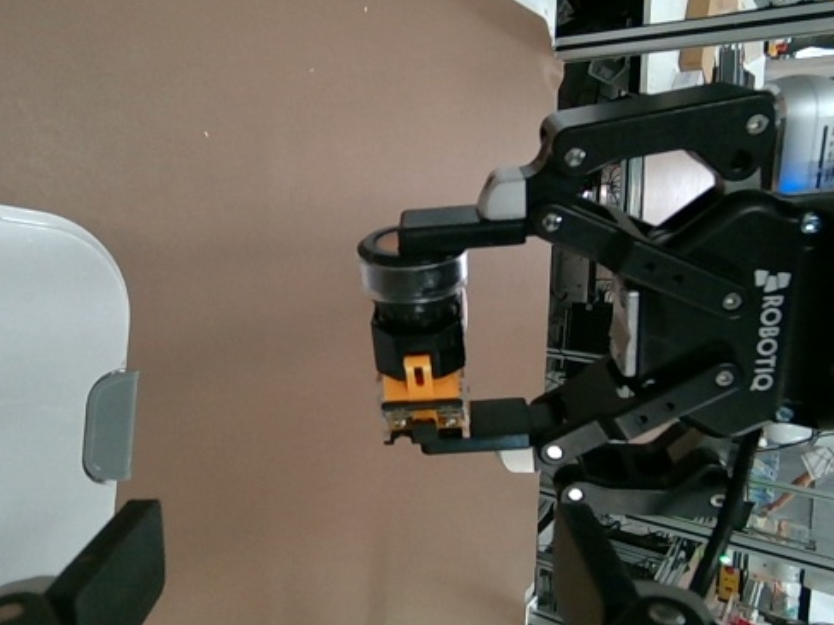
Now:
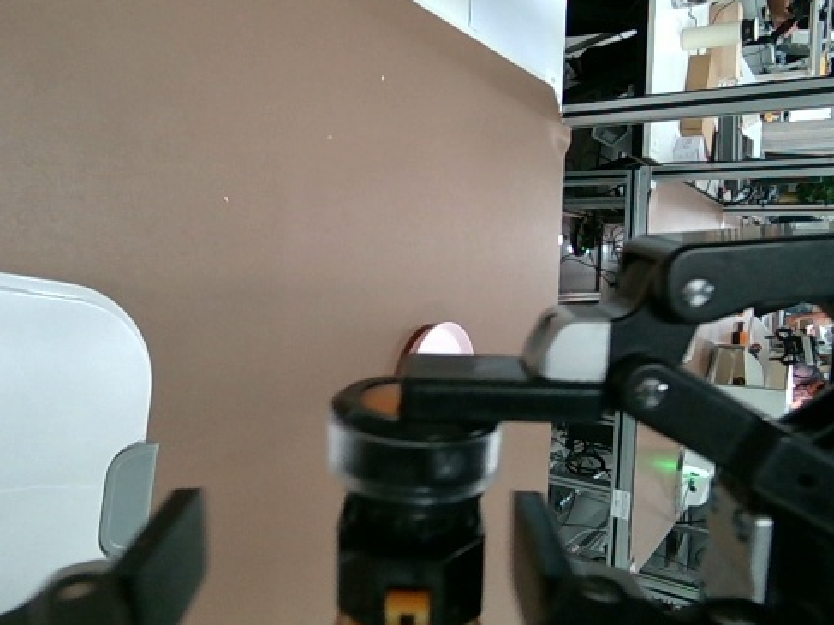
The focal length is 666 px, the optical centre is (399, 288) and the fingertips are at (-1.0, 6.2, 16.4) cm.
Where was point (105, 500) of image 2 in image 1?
[87, 424]
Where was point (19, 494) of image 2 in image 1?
out of view
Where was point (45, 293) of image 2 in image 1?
[18, 221]
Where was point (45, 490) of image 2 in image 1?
[25, 414]
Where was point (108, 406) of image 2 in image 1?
[86, 332]
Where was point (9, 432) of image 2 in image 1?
out of view
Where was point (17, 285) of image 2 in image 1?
out of view
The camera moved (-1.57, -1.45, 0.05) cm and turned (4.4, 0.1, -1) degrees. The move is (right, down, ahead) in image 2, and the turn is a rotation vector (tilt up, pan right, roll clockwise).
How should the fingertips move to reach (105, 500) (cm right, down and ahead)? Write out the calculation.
Same point in image 1: (87, 424)
Lens distortion: small
Without the rotation = (87, 424) rotated by (-4.4, -0.1, 1) degrees = (77, 473)
Shift in x = 77 - 105 = -28 px
Pixels from centre = 77 - 399 = -322 px
Depth = (focal length * move right - pixels from centre * move ahead) / shift = (666 * (-1.57) - (-322) * 0.05) / (-28) = (-1045.62 - (-16.1)) / (-28) = -1029.52 / (-28) = 36.8 cm
Right of the camera ~ -16.4 cm
Down from the camera ~ 11.9 cm
Offset = (right, down, depth) - fingertips = (-16.4, 11.9, 36.8) - (-1.0, 6.2, 16.4) = (-15.4, 5.7, 20.4) cm
Would the fingertips close on that exact spot? no
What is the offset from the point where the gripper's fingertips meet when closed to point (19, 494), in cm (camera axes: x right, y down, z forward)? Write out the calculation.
Same point in image 1: out of view, so can't triangulate
Estimated depth ~ 32.5 cm
Right of the camera ~ -18.7 cm
Down from the camera ~ 10.2 cm
Offset = (right, down, depth) - fingertips = (-18.7, 10.2, 32.5) - (-1.0, 6.2, 16.4) = (-17.7, 4.0, 16.1) cm
Would the fingertips close on that exact spot? no
